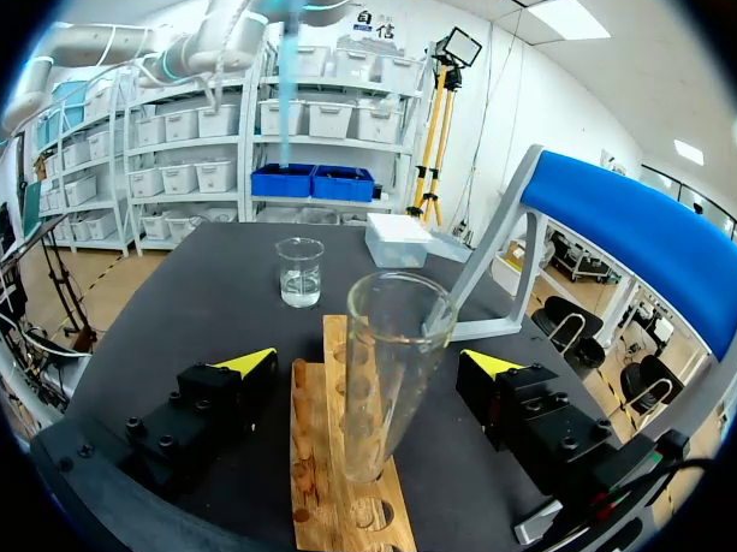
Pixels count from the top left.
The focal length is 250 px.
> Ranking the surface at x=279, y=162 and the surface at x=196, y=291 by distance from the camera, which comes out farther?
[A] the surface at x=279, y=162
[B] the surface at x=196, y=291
[A]
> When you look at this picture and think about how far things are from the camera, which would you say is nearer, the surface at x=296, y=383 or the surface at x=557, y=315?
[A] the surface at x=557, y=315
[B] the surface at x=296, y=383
[B]
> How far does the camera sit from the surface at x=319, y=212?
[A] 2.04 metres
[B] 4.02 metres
[A]
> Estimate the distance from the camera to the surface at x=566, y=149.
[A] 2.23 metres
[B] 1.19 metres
[A]
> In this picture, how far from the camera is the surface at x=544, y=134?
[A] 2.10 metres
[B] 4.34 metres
[A]
